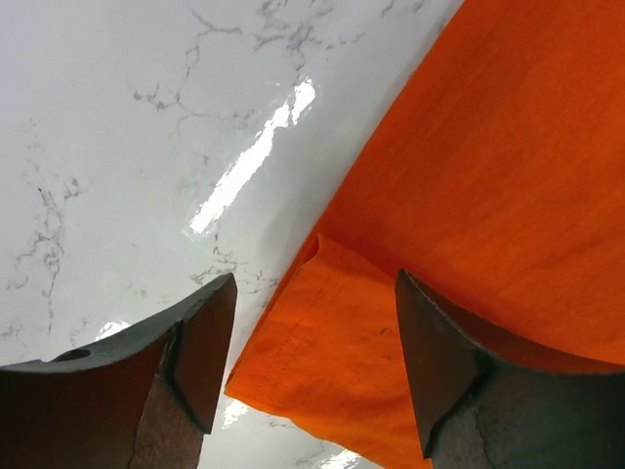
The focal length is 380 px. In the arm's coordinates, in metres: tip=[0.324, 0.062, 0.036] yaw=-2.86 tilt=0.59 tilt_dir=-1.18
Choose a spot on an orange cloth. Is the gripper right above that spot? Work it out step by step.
Orange cloth: at (484, 188)
Spot straight below the gripper: (316, 271)
Offset right in the picture ≈ 0.069 m
Offset up in the picture ≈ 0.034 m
Picture right, in the arm's axes = (cos(yaw), sin(yaw)) = (cos(-2.86), sin(-2.86)) = (-0.961, -0.278)
Picture up, in the arm's axes = (-sin(yaw), cos(yaw)) = (0.278, -0.961)
Move = offset right * picture right + offset up * picture up = 0.069 * (-0.961, -0.278) + 0.034 * (0.278, -0.961) = (-0.057, -0.052) m
Target = tip + move = (0.324, 0.062) + (-0.057, -0.052) = (0.267, 0.010) m
Length of the move = sqrt((-0.057)^2 + (-0.052)^2) = 0.077 m
Lined up (within 0.02 m)? 0.077 >= 0.02, so no
